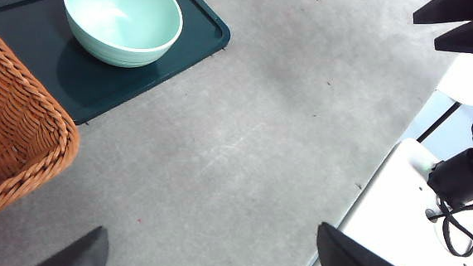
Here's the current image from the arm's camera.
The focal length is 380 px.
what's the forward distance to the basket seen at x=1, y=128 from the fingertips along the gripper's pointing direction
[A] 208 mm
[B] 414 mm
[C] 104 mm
A
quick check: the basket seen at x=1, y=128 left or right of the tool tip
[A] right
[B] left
B
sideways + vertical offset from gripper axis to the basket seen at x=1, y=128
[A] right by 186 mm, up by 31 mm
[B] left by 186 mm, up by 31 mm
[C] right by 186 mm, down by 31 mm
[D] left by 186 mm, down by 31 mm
D
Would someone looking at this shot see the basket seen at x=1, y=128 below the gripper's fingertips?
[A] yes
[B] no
B
